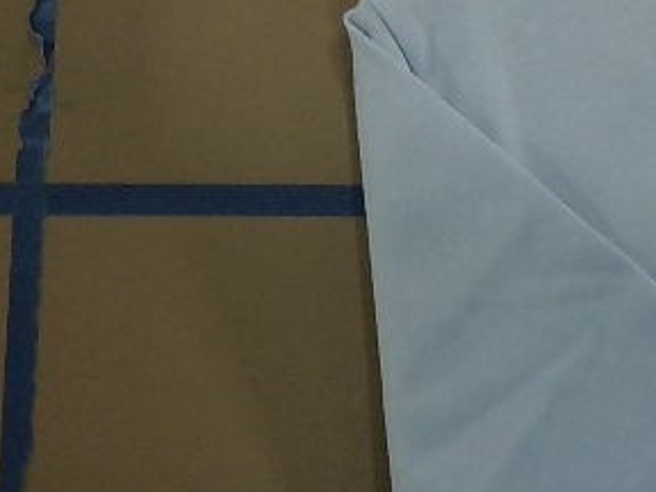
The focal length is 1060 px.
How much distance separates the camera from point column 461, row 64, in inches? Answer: approximately 13.3 inches
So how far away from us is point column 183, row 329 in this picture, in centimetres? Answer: approximately 34.5 centimetres
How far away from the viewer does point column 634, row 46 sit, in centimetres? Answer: approximately 33.5 centimetres
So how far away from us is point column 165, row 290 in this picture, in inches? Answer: approximately 13.6 inches
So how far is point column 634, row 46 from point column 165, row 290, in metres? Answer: approximately 0.170 metres
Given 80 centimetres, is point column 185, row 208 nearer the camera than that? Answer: yes
